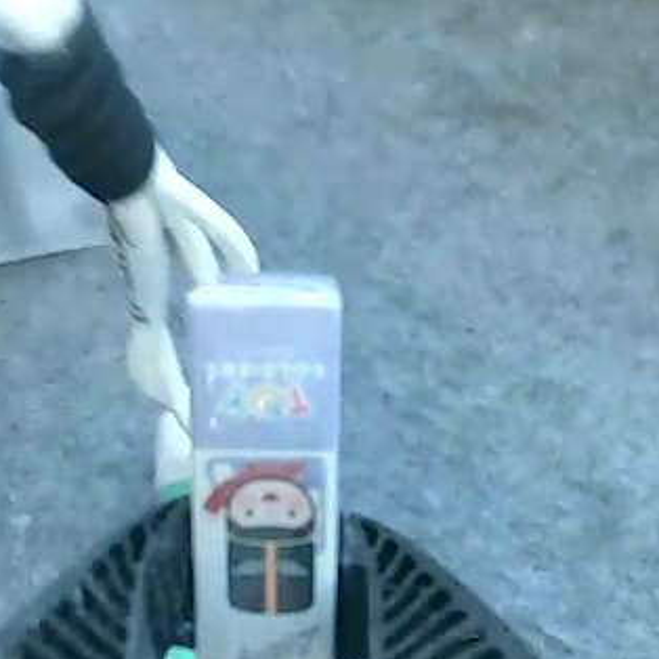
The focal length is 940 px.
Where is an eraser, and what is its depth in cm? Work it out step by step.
Position in the image: (263, 445)
Endpoints: (194, 534), (338, 534)
Size in pixels = 338 - 194 = 144 px
Real size ≈ 1.7 cm
Depth = focal length × real size / size in pixels = 940 × 1.7 / 144 = 11.1 cm
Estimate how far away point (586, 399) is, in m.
0.26
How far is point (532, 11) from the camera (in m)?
0.34
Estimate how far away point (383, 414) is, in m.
0.26
